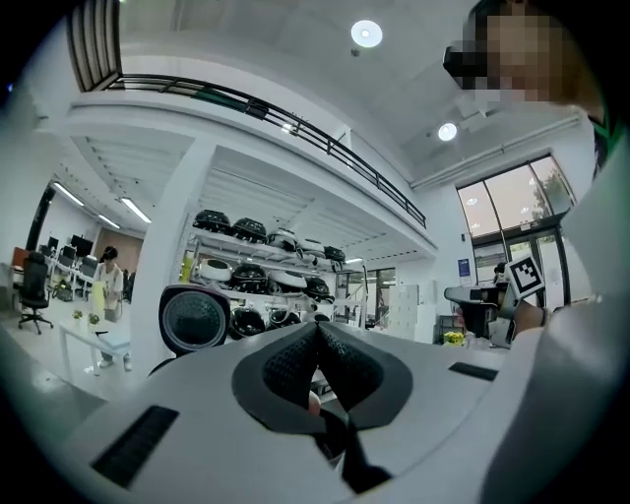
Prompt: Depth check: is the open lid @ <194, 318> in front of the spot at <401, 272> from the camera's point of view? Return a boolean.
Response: True

